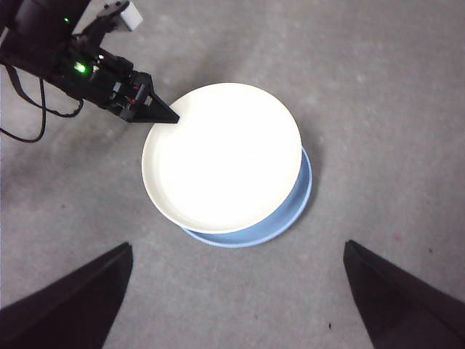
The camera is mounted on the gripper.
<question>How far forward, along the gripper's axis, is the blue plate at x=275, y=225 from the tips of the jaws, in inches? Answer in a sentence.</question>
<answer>The blue plate at x=275, y=225 is 10.0 inches ahead.</answer>
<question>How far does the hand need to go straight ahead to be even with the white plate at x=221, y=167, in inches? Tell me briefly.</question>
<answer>Estimated 12.0 inches.</answer>
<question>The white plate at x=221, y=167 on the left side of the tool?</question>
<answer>yes</answer>
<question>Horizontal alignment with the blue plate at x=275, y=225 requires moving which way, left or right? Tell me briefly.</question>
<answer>Right, as far as I can tell.</answer>
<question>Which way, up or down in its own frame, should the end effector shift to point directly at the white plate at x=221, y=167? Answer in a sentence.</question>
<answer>It's down in the gripper's frame.</answer>
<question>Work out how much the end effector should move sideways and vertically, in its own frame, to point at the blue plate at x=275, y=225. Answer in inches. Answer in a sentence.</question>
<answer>Go 1.8 inches right and 5.4 inches down.</answer>
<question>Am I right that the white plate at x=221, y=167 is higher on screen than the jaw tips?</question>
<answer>Yes.</answer>
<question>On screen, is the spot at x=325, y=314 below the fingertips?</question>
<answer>Yes.</answer>
